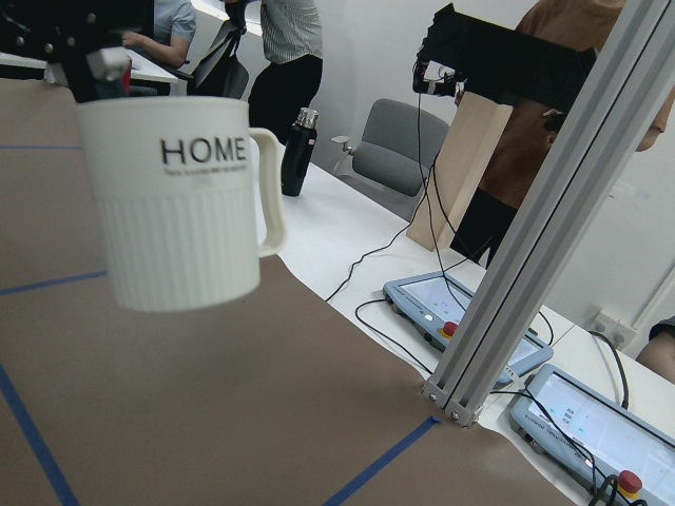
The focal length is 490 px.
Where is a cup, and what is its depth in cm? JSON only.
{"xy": [167, 157], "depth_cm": 24.9}
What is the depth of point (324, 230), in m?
1.196
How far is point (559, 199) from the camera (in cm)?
46.3
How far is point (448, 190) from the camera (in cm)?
123.1
